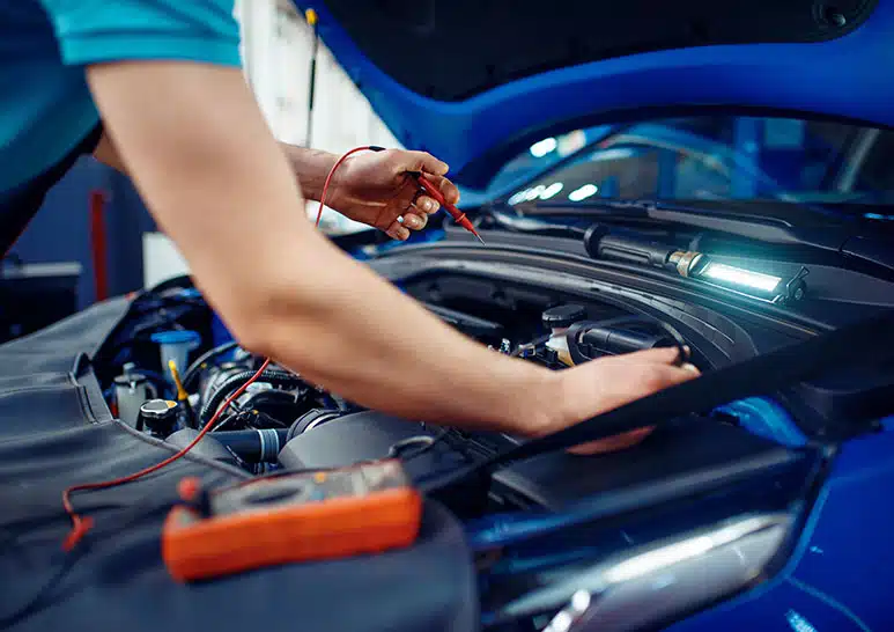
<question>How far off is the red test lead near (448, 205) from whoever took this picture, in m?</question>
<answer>approx. 1.132 m</answer>
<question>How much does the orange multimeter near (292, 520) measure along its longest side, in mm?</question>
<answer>approx. 171 mm</answer>
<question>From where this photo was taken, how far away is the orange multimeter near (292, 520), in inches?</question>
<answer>approx. 26.0 in</answer>
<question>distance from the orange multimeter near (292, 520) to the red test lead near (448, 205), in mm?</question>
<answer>approx. 545 mm</answer>
